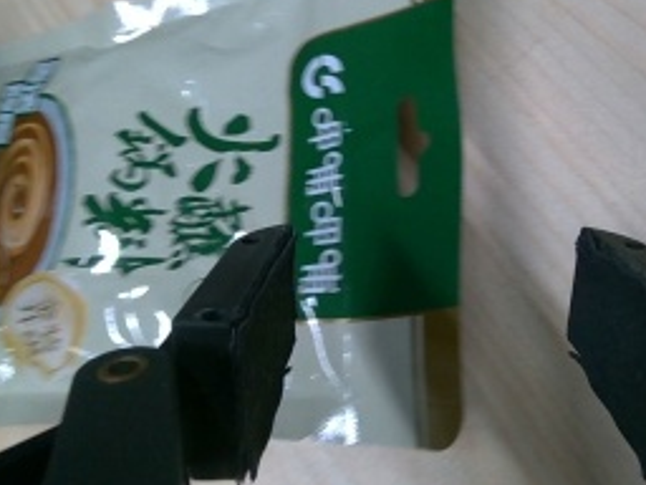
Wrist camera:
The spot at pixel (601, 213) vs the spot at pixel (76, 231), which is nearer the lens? The spot at pixel (601, 213)
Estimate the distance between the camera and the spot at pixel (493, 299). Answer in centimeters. 13.1 centimeters
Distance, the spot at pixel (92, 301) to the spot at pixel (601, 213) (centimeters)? 13.3 centimeters
